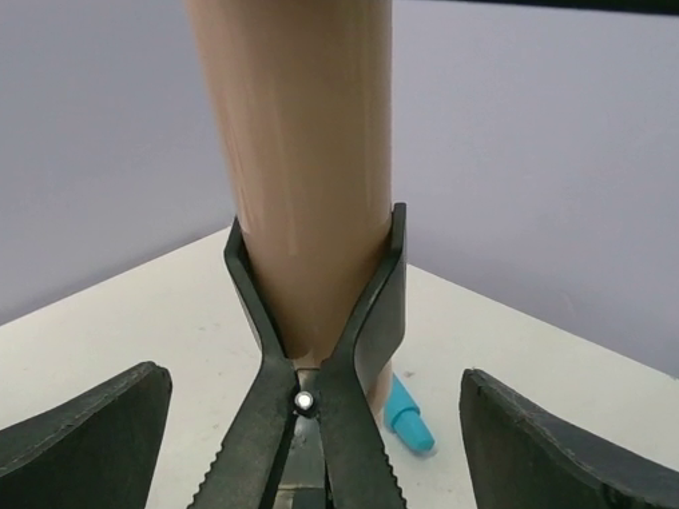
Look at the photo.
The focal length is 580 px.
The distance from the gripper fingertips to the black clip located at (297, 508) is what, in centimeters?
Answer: 5.0 centimeters
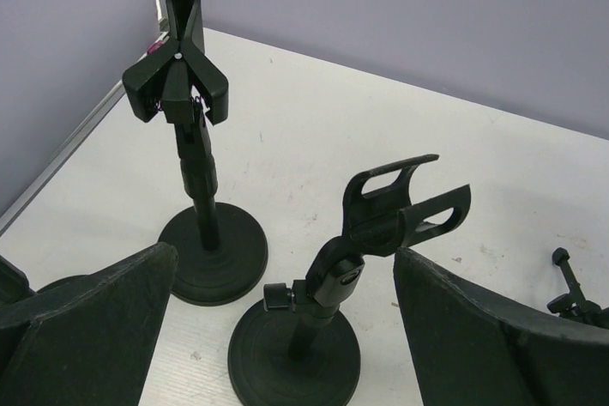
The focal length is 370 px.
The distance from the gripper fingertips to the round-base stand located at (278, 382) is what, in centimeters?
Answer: 19.6 centimeters
